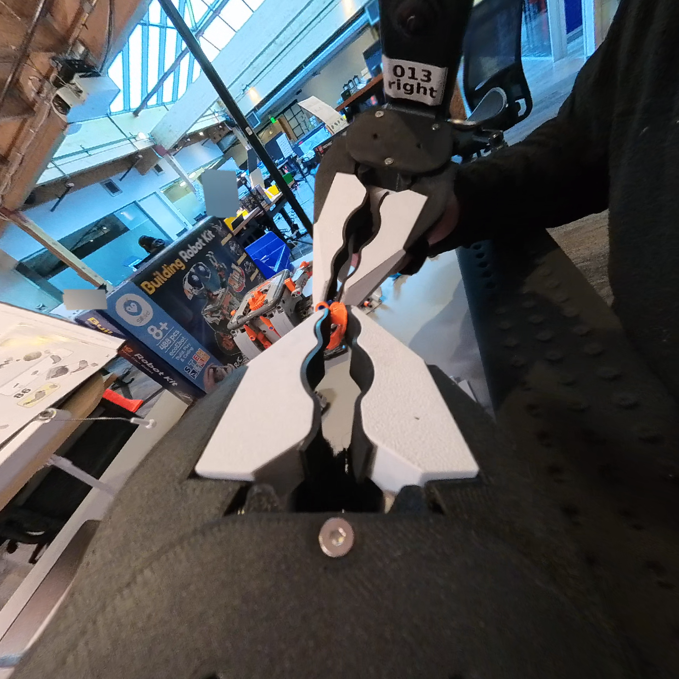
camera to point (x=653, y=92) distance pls 0.163 metres
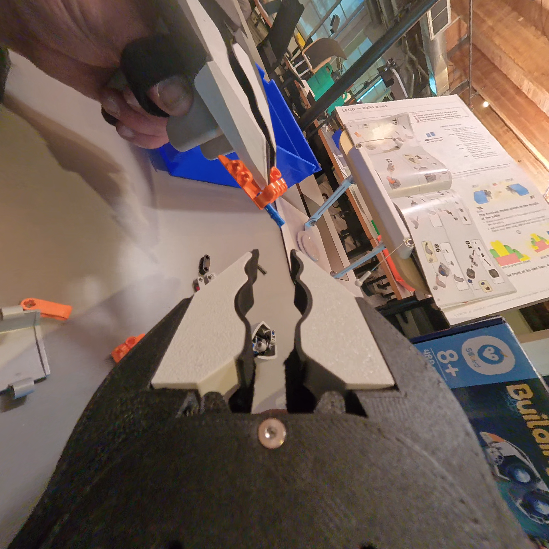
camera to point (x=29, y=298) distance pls 0.138 metres
